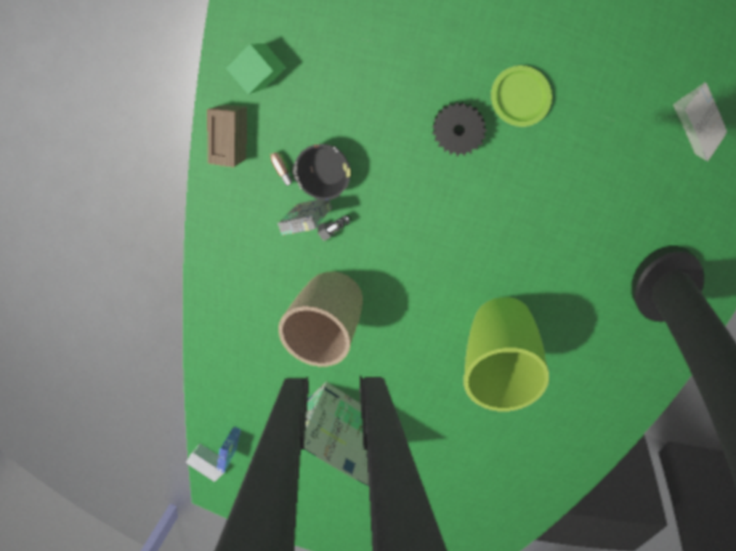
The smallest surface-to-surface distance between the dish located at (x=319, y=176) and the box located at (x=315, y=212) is 0.006 meters.
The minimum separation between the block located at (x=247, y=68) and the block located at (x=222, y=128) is 0.027 meters.
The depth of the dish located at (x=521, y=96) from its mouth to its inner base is 0.008 meters.
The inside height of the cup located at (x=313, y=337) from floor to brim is 0.081 meters.
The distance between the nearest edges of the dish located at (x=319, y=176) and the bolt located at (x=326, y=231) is 0.027 meters.
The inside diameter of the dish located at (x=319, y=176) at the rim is 0.053 meters.
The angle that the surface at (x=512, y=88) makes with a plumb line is 90 degrees.
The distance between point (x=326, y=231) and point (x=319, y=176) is 0.058 meters.
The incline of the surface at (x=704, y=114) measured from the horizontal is 31 degrees.
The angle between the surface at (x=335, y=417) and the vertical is 0 degrees.
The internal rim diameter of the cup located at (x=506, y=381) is 0.076 meters.
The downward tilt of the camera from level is 58 degrees.
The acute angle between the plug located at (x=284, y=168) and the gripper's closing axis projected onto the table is 62 degrees.
